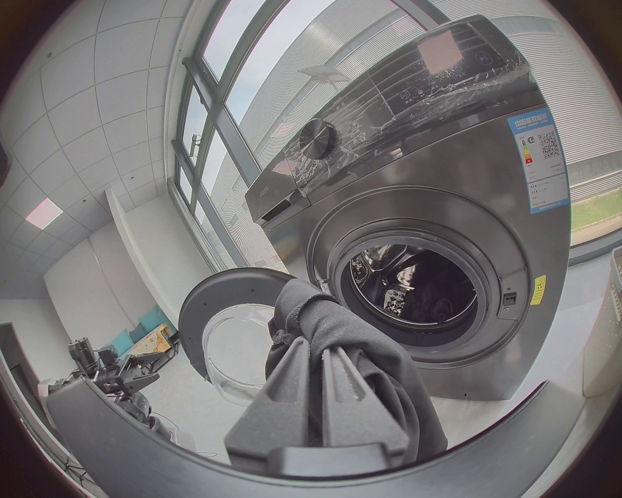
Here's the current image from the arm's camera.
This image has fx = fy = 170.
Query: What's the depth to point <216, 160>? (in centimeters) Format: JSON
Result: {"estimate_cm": 169.8}
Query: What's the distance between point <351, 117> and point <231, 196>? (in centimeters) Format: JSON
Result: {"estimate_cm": 200.9}
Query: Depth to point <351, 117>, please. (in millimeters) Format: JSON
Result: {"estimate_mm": 182}
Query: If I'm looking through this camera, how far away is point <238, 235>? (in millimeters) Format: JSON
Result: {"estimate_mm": 2269}
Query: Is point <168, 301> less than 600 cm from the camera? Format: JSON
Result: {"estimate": true}
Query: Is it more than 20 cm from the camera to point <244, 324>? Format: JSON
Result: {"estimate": true}
